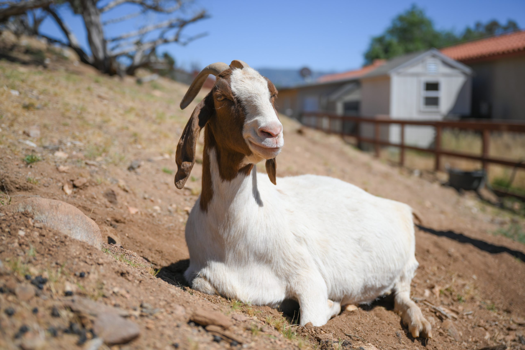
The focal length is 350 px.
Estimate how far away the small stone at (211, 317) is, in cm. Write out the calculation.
Opposite edges: (191, 316), (232, 323)
Real size ≈ 24.3 cm
Size in the image = √((232 − 191)² + (323 − 316)²) = 42 px
Distance from the camera = focal length × real size / size in the image = 350 × 24.3 / 42 = 202.5 cm
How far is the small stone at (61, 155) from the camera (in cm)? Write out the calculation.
Opposite edges: (54, 153), (67, 156)
Real size ≈ 18.7 cm
Size in the image = √((67 − 54)² + (156 − 153)²) = 13 px
Distance from the camera = focal length × real size / size in the image = 350 × 18.7 / 13 = 503.5 cm
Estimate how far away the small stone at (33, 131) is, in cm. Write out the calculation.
Opposite edges: (23, 131), (40, 131)
Real size ≈ 22.8 cm
Size in the image = 40 − 23 = 17 px
Distance from the camera = focal length × real size / size in the image = 350 × 22.8 / 17 = 469.4 cm
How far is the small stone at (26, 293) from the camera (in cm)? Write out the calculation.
Opposite edges: (14, 292), (35, 292)
Real size ≈ 10.1 cm
Size in the image = 35 − 14 = 21 px
Distance from the camera = focal length × real size / size in the image = 350 × 10.1 / 21 = 168.3 cm
